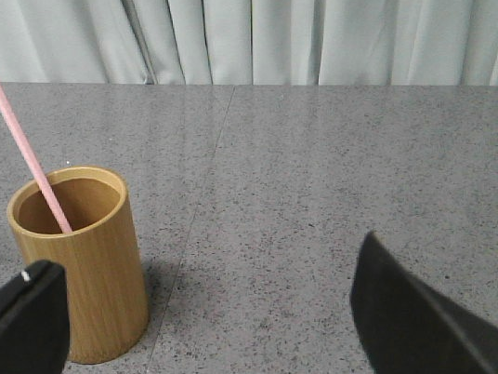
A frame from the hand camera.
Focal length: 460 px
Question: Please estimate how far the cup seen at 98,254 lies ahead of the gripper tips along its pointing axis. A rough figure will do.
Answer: Around 17 cm.

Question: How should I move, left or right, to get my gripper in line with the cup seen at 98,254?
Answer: Left.

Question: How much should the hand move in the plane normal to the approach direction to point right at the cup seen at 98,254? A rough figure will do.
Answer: Left 7 cm / down 9 cm.

